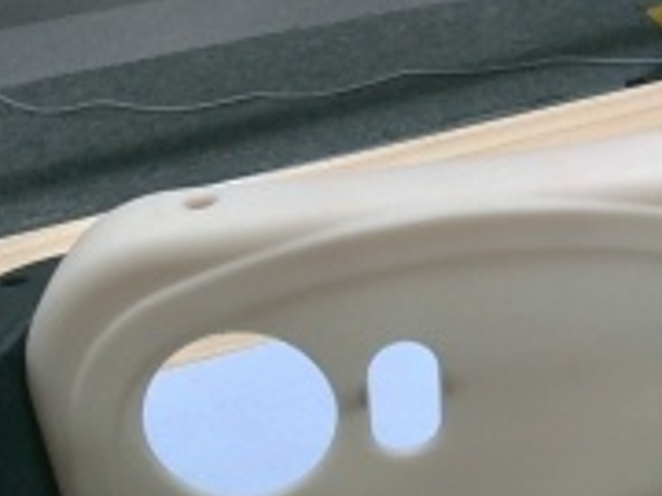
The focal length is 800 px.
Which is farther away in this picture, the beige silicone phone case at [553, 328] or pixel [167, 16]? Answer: pixel [167, 16]
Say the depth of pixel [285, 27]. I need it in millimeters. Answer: 1561 mm
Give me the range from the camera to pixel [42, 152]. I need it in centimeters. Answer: 136 cm
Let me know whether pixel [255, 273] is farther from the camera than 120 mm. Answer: no
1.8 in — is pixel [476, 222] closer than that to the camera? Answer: no
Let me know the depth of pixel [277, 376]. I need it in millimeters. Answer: 252 mm
